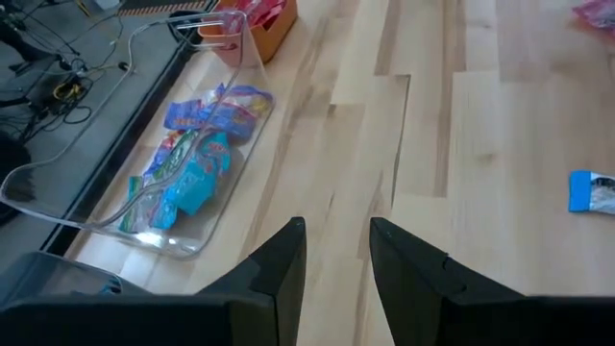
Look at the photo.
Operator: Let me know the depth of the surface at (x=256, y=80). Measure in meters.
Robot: 0.39 m
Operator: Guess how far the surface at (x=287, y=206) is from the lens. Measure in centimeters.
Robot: 31 cm
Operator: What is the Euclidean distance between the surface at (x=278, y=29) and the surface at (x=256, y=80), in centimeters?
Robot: 10 cm
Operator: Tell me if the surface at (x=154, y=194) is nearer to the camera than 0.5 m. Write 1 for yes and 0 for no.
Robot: 1
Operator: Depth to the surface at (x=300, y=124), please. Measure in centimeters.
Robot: 36 cm
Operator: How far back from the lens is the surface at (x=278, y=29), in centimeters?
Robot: 44 cm
